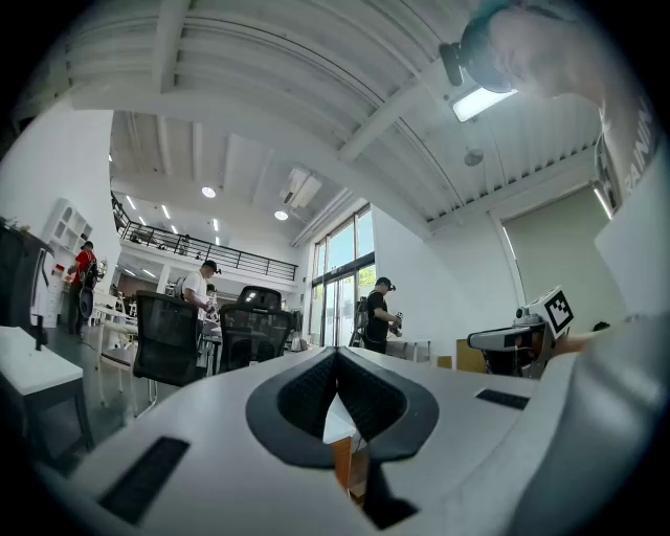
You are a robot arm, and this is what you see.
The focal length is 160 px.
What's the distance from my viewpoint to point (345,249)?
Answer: approximately 498.1 centimetres
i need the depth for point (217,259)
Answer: approximately 523.3 centimetres
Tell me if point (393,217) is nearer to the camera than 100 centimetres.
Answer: no
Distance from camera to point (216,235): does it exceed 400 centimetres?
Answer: yes
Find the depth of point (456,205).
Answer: approximately 197.0 centimetres
